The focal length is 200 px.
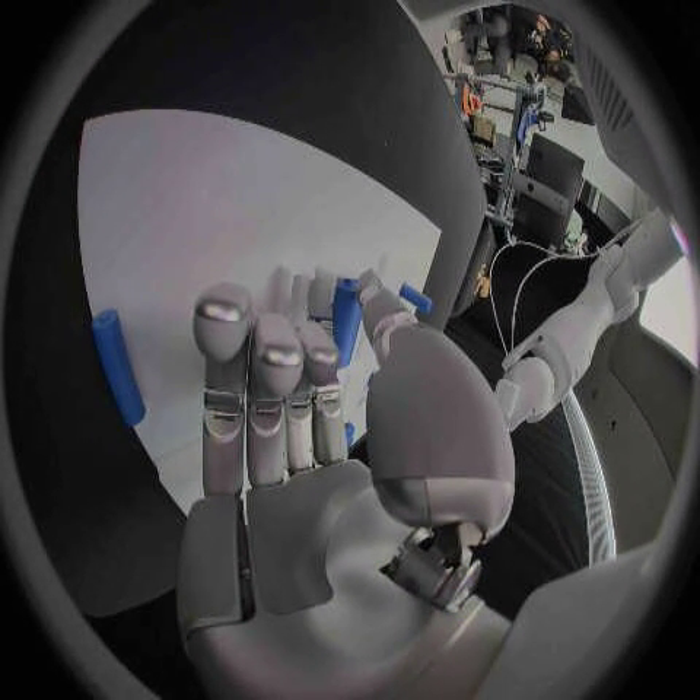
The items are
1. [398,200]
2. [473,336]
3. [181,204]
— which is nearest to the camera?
[181,204]

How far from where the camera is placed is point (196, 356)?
0.336ft

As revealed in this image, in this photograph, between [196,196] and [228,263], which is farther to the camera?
[228,263]

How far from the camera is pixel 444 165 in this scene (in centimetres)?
20.3

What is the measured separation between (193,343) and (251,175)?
0.08m

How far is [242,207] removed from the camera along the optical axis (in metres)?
0.09

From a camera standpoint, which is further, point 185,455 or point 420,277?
point 420,277

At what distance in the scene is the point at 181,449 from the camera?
11.4 centimetres

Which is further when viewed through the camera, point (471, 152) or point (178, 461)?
point (471, 152)

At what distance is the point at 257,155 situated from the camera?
0.08m

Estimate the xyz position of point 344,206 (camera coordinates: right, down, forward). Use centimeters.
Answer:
(0.1, -8.6, 13.3)

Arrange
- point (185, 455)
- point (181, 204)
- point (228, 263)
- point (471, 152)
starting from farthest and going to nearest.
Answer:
point (471, 152), point (185, 455), point (228, 263), point (181, 204)

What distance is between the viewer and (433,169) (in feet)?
0.63

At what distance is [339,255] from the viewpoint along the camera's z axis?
0.498 ft

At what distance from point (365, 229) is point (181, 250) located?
5.42 inches

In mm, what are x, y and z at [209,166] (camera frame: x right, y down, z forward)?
(-64, -70, 66)

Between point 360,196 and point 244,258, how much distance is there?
0.321 feet

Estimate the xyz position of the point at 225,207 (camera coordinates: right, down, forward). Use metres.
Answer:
(-0.061, -0.058, 0.081)

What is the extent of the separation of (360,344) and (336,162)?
0.16 m

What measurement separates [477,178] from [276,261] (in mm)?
471

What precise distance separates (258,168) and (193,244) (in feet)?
0.15

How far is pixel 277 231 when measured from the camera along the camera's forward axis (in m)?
0.11

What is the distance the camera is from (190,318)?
0.303 ft
